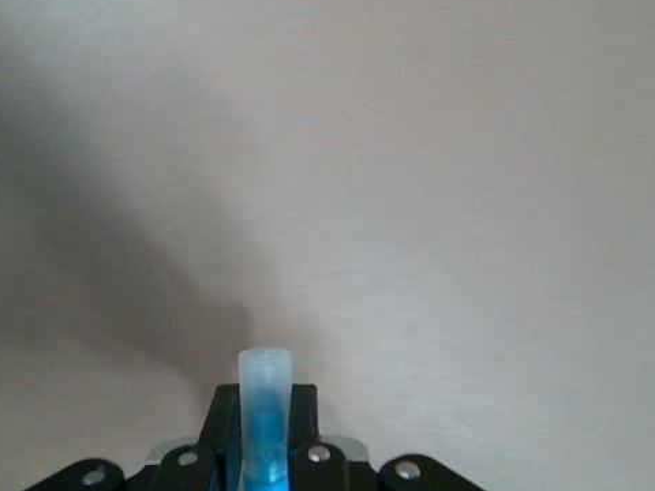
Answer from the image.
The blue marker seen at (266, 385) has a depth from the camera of 146 millimeters.
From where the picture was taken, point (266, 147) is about 192 millimeters away.
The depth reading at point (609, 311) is 217 millimeters.
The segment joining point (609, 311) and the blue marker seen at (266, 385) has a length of 148 millimeters.
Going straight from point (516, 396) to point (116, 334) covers 153 millimeters.
